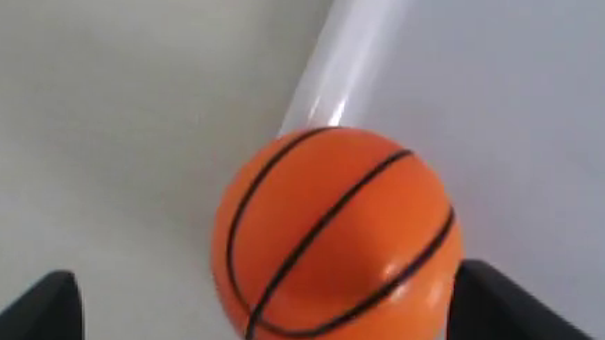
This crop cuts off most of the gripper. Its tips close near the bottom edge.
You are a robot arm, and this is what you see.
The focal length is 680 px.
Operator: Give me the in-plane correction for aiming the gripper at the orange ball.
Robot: right 1.4 centimetres, then up 0.1 centimetres
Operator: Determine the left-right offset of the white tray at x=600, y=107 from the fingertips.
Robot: right 8.9 centimetres
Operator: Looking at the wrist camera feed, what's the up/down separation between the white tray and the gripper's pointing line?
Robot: up 1.6 centimetres
